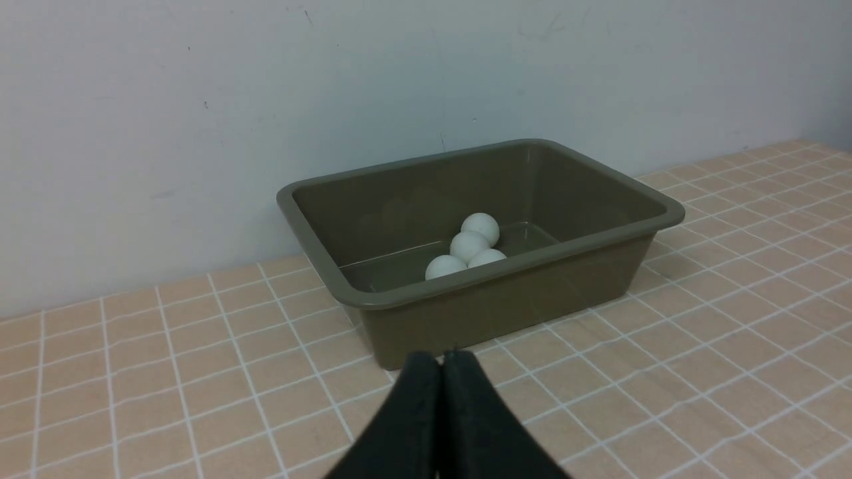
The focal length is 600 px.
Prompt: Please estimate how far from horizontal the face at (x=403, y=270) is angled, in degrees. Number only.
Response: 1

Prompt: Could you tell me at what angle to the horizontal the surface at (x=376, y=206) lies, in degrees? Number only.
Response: 83

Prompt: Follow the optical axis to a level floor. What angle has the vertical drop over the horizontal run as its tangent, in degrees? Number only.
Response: 28

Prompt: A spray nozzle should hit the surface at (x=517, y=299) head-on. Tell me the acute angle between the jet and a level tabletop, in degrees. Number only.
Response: 15

